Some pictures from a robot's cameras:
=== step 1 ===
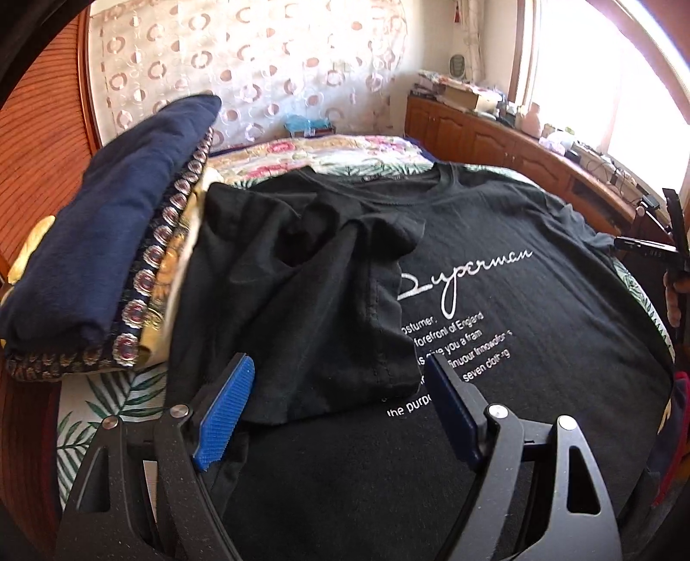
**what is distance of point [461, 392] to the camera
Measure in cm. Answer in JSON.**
{"answer_cm": 8.1}

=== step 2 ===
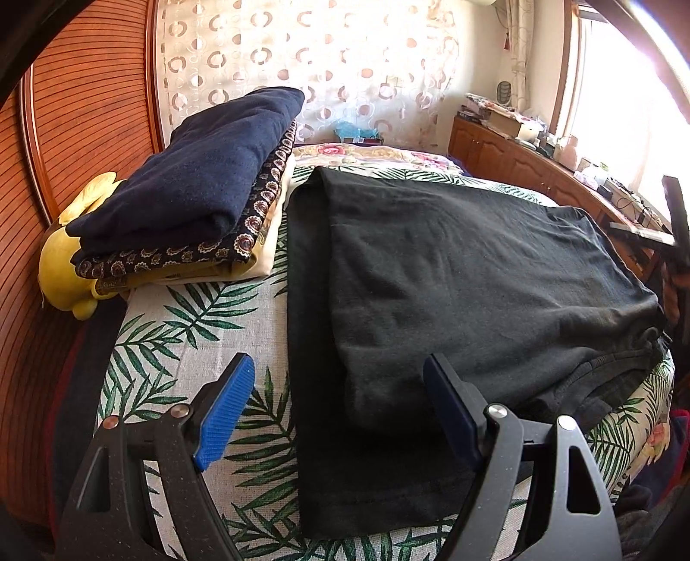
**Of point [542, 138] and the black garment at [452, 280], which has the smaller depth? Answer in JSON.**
{"answer": "black garment at [452, 280]"}

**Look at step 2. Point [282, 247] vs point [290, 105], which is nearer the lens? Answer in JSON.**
{"answer": "point [282, 247]"}

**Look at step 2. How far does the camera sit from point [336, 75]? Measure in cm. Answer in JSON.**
{"answer_cm": 141.4}

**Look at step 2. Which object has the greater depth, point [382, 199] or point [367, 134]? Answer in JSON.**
{"answer": "point [367, 134]"}

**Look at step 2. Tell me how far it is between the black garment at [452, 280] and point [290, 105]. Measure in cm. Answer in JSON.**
{"answer_cm": 25.9}

